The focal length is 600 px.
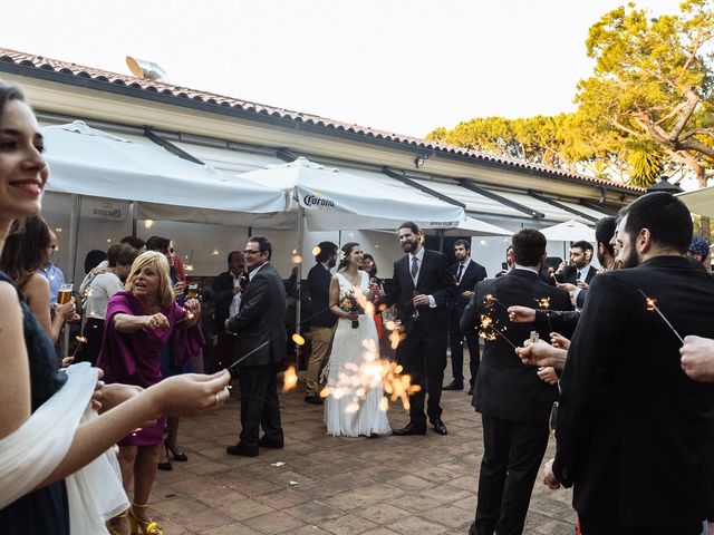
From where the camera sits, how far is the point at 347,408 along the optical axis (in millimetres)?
6633

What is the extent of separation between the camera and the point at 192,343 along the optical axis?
532cm

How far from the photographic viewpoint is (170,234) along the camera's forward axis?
30.9 ft

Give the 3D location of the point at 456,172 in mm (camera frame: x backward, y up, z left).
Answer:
(-15227, 2420, -2533)

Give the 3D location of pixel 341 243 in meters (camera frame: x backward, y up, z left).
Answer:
(-11.48, 0.46, 0.29)

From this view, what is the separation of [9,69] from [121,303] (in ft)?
20.0

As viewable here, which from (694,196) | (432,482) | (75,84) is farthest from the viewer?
(75,84)

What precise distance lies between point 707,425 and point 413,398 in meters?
4.59

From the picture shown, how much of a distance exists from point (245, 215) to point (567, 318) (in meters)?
7.05

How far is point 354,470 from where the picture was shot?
5461mm

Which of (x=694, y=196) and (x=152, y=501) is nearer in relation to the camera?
(x=152, y=501)

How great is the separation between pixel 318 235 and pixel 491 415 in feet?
25.1

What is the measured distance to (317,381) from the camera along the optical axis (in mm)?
8219

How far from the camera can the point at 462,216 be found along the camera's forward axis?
26.8 ft

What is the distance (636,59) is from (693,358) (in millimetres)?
20313

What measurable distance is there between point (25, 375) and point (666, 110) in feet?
69.9

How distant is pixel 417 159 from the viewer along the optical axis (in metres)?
14.1

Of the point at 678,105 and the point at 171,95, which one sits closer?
the point at 171,95

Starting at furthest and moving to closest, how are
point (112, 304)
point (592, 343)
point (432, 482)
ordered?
point (432, 482), point (112, 304), point (592, 343)

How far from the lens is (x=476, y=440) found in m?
6.59

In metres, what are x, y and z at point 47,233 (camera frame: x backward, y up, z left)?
(-3.36, 0.19, 1.73)

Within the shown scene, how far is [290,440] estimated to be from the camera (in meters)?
6.39

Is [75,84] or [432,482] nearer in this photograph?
[432,482]
